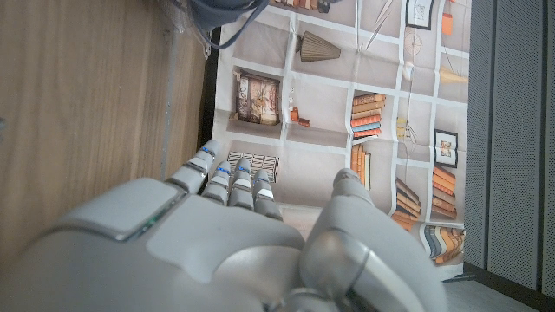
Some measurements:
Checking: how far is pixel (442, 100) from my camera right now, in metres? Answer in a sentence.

The range from the camera to pixel (442, 100) is 0.643 m.

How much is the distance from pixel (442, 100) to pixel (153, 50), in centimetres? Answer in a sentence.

The direct distance between pixel (442, 100) and pixel (153, 50) works out to 81.2 cm.

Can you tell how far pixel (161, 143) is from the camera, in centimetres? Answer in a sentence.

Along the camera's viewing axis, pixel (161, 143) is 28.2 cm out.

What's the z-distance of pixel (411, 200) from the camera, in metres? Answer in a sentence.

Pixel (411, 200) is at a depth of 0.613 m.

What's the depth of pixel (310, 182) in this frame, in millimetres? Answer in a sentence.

Pixel (310, 182) appears at a camera distance of 542 mm.

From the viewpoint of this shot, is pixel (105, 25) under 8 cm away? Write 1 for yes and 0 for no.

0

